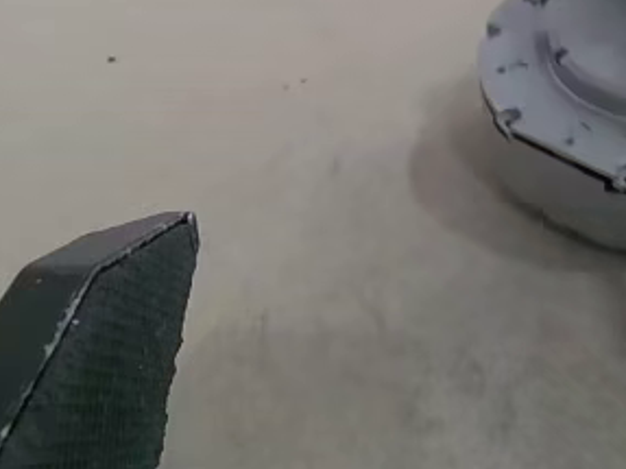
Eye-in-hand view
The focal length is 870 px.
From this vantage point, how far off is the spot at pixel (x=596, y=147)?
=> Measured from the camera, the spot at pixel (x=596, y=147) is 0.190 m away.
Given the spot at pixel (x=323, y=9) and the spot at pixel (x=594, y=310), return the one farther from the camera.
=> Between the spot at pixel (x=323, y=9) and the spot at pixel (x=594, y=310), the object deeper in the scene is the spot at pixel (x=323, y=9).
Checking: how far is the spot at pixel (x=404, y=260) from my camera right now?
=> The picture puts the spot at pixel (x=404, y=260) at a depth of 0.224 m.
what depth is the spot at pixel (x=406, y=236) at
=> The distance from the camera to the spot at pixel (x=406, y=236) comes out to 0.230 m.
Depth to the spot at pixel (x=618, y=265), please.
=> Seen from the camera, the spot at pixel (x=618, y=265) lies at a depth of 0.204 m.
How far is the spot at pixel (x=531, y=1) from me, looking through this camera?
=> The spot at pixel (x=531, y=1) appears at a camera distance of 0.231 m.
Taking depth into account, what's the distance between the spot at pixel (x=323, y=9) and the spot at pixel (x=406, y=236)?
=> A string stretched from the spot at pixel (x=323, y=9) to the spot at pixel (x=406, y=236) would measure 0.132 m.
